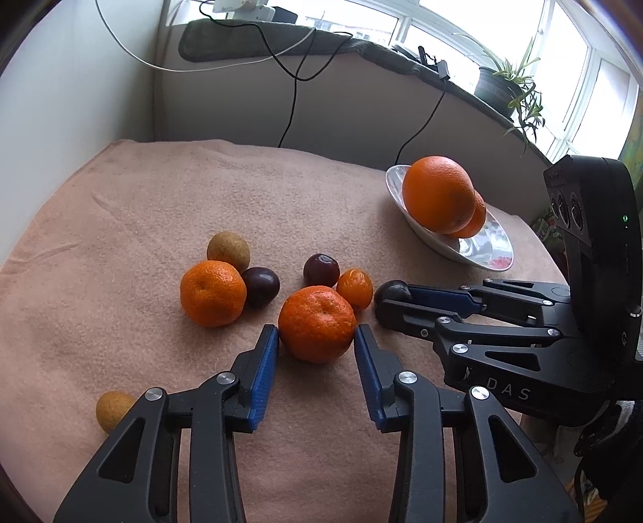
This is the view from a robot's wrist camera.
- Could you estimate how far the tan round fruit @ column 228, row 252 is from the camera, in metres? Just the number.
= 0.144
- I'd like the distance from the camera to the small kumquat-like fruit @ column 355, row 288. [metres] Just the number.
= 0.151
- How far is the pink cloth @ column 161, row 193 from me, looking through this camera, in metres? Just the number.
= 0.190
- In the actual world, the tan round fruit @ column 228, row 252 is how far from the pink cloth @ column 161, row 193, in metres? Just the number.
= 0.117
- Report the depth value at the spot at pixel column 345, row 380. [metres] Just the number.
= 0.125
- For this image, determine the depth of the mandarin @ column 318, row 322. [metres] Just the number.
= 0.112
